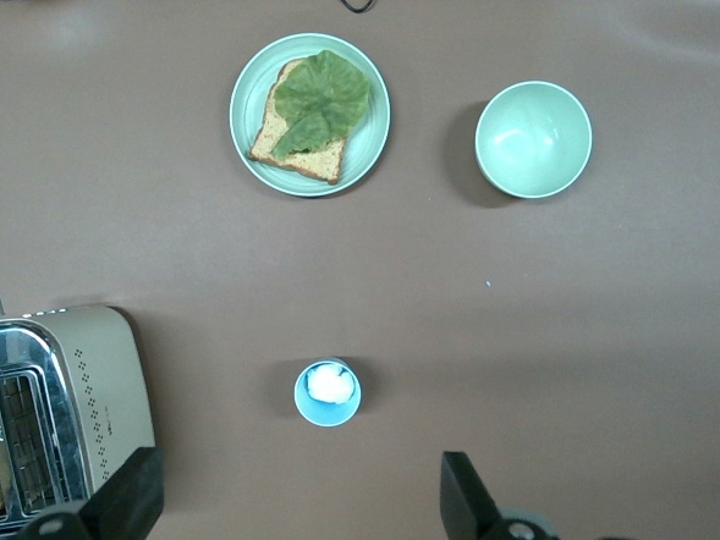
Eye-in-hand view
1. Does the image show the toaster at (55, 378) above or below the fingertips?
above
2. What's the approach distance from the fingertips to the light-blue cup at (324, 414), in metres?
about 0.402 metres
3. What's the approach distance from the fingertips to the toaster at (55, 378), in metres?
about 0.292 metres
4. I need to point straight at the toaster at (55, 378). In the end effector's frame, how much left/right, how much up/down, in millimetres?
left: 261 millimetres and down: 42 millimetres
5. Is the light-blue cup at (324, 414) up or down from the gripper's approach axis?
down
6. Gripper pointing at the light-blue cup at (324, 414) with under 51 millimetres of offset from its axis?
no
